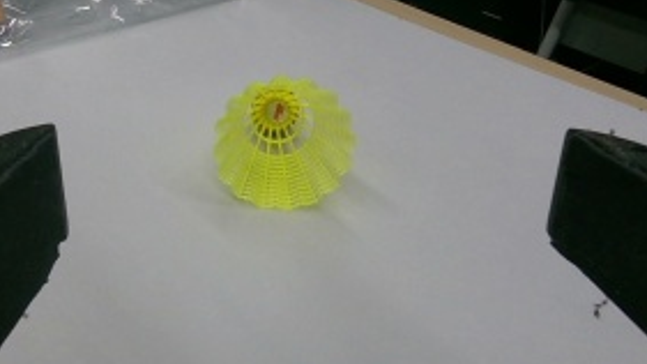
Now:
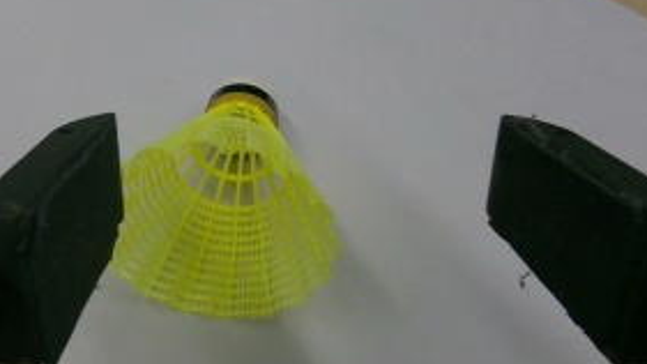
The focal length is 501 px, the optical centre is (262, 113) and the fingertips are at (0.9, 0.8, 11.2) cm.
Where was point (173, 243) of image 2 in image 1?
[248, 173]
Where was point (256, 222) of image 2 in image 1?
[295, 161]
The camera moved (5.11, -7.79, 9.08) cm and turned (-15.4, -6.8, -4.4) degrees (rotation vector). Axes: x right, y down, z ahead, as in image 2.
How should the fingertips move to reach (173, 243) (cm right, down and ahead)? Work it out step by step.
Same point in image 1: (248, 173)
Lens distortion: small
Corrected for the turn = (248, 173) rotated by (15.4, 6.8, 4.4) degrees = (309, 38)
Disparity in y = 38 − 243 = -205 px
Pixels from centre = 38 − 113 = -75 px
Depth = (focal length × move down − pixels from centre × move ahead) / disparity = (501 × (-7.79) − (-75) × 9.08) / (-205) = (-3902.79 − (-681)) / (-205) = -3221.79 / (-205) = 15.7 cm
Right of the camera = (x − centre x) × depth / focal length = (173 − 262) × 15.7 / 501 = -2.8 cm
Down from the camera = (y − centre y) × depth / focal length = (243 − 113) × 15.7 / 501 = 4.1 cm
From the fingertips = (right, down, depth) − fingertips = (-2.8, 4.1, 15.7) − (0.9, 0.8, 11.2) = (-3.7, 3.3, 4.5) cm
Between the fingers? no
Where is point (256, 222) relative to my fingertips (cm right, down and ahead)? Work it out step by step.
Same point in image 1: (295, 161)
Lens distortion: small
Corrected for the turn = (295, 161) rotated by (15.4, 6.8, 4.4) degrees = (358, 30)
Disparity in y = 30 − 222 = -192 px
Pixels from centre = 30 − 113 = -83 px
Depth = (focal length × move down − pixels from centre × move ahead) / disparity = (501 × (-7.79) − (-83) × 9.08) / (-192) = (-3902.79 − (-753.64)) / (-192) = -3149.15 / (-192) = 16.4 cm
Right of the camera = (x − centre x) × depth / focal length = (256 − 262) × 16.4 / 501 = -0.2 cm
Down from the camera = (y − centre y) × depth / focal length = (222 − 113) × 16.4 / 501 = 3.6 cm
From the fingertips = (right, down, depth) − fingertips = (-0.2, 3.6, 16.4) − (0.9, 0.8, 11.2) = (-1.1, 2.8, 5.2) cm
Between the fingers? no
